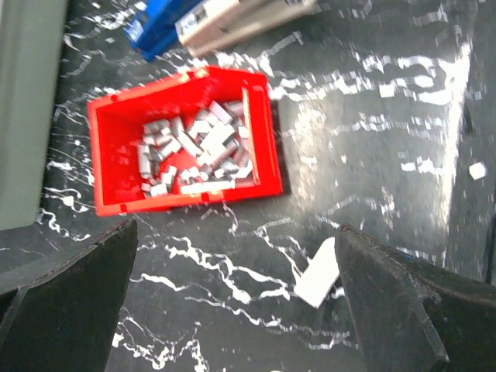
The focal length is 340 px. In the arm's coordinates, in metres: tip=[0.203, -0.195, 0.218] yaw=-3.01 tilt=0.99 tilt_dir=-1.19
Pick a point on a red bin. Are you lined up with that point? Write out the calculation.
Red bin: pixel (173, 97)
Spot straight below the gripper: (305, 219)
Error right in the image ~ -0.123 m
Error up in the image ~ 0.122 m
Image right, in the arm's axes = (cos(yaw), sin(yaw)) = (cos(-3.01), sin(-3.01)) = (-0.991, -0.131)
Image up, in the arm's axes = (-sin(yaw), cos(yaw)) = (0.131, -0.991)
Move = error right * image right + error up * image up = -0.123 * (-0.991, -0.131) + 0.122 * (0.131, -0.991) = (0.138, -0.105) m
Goal = tip + move = (0.203, -0.195) + (0.138, -0.105) = (0.341, -0.300) m
Distance to move = sqrt(0.138**2 + (-0.105)**2) = 0.173 m
Lined up (within 0.02 m)? 0.173 >= 0.02, so no
